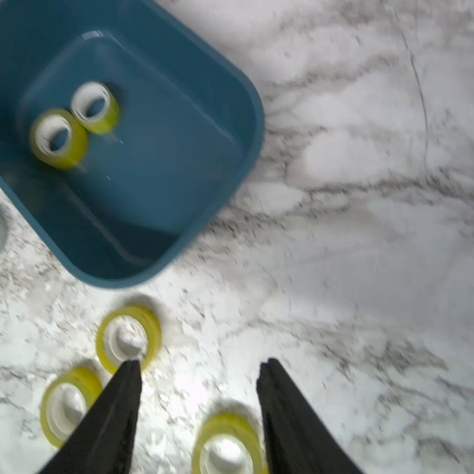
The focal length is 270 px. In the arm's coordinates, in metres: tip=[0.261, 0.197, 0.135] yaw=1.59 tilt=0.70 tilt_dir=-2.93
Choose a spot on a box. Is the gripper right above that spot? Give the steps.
Box: at (140, 256)
Spot straight below the gripper: (226, 329)
Error right in the image: about -0.074 m
Error up in the image: about 0.054 m
Image right, in the arm's axes = (cos(yaw), sin(yaw)) = (cos(1.59), sin(1.59)) = (-0.019, 1.000)
Image up, in the arm's axes = (-sin(yaw), cos(yaw)) = (-1.000, -0.019)
Move = error right * image right + error up * image up = -0.074 * (-0.019, 1.000) + 0.054 * (-1.000, -0.019) = (-0.053, -0.075) m
New position = tip + move = (0.261, 0.197) + (-0.053, -0.075) = (0.208, 0.122) m
Length of the move = sqrt((-0.053)^2 + (-0.075)^2) = 0.092 m
Lined up (within 0.02 m)? 0.092 >= 0.02, so no
